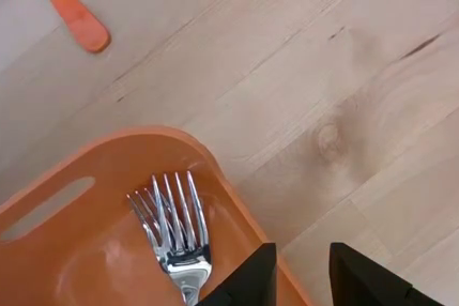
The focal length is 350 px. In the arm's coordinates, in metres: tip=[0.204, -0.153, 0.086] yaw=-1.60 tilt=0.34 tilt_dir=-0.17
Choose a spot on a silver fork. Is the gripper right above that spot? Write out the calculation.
Silver fork: pixel (172, 229)
Where the gripper would land: (278, 226)
Error right in the image ≈ -0.062 m
Error up in the image ≈ -0.001 m
Image right, in the arm's axes = (cos(yaw), sin(yaw)) = (cos(-1.60), sin(-1.60)) = (-0.029, -1.000)
Image up, in the arm's axes = (-sin(yaw), cos(yaw)) = (1.000, -0.029)
Move = error right × image right + error up × image up = -0.062 × (-0.029, -1.000) + (-0.001) × (1.000, -0.029) = (0.001, 0.062) m
New position = tip + move = (0.204, -0.153) + (0.001, 0.062) = (0.205, -0.091) m
Distance to move = √(0.001² + 0.062²) = 0.062 m
Lined up (within 0.02 m)? 0.062 ≥ 0.02, so no
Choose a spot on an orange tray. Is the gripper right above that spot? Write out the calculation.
Orange tray: pixel (54, 269)
Where the gripper would land: (278, 226)
Error right in the image ≈ -0.129 m
Error up in the image ≈ -0.023 m
Image right, in the arm's axes = (cos(yaw), sin(yaw)) = (cos(-1.60), sin(-1.60)) = (-0.029, -1.000)
Image up, in the arm's axes = (-sin(yaw), cos(yaw)) = (1.000, -0.029)
Move = error right × image right + error up × image up = -0.129 × (-0.029, -1.000) + (-0.023) × (1.000, -0.029) = (-0.019, 0.130) m
New position = tip + move = (0.204, -0.153) + (-0.019, 0.130) = (0.185, -0.023) m
Distance to move = √((-0.019)² + 0.130²) = 0.131 m
Lined up (within 0.02 m)? 0.131 ≥ 0.02, so no
